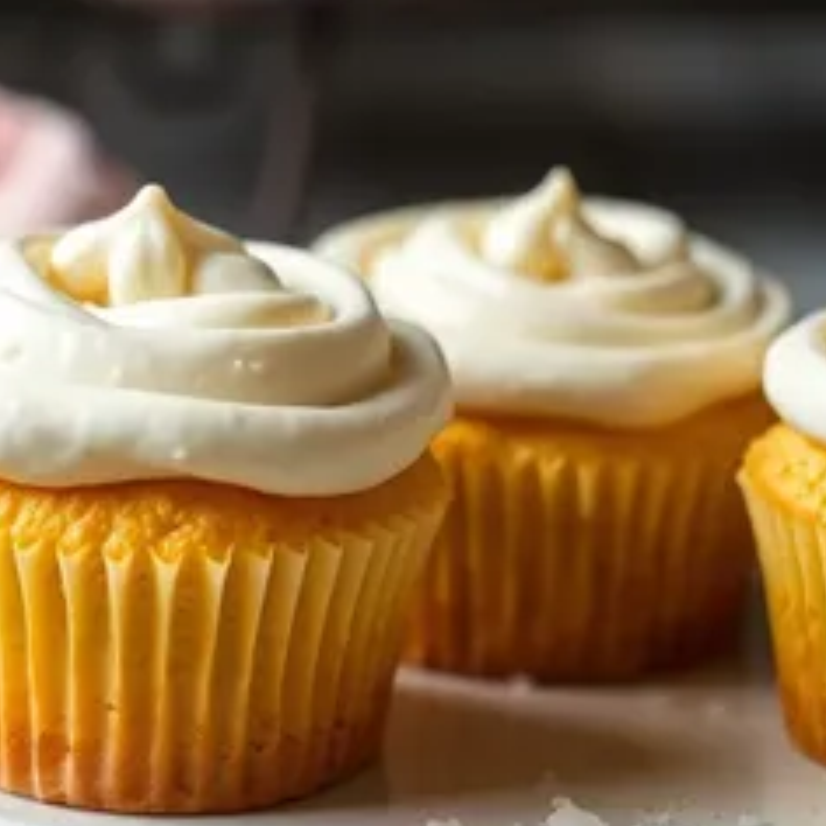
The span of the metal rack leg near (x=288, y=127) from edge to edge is 0.010 meters.
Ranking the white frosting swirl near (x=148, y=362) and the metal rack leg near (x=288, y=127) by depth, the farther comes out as the metal rack leg.
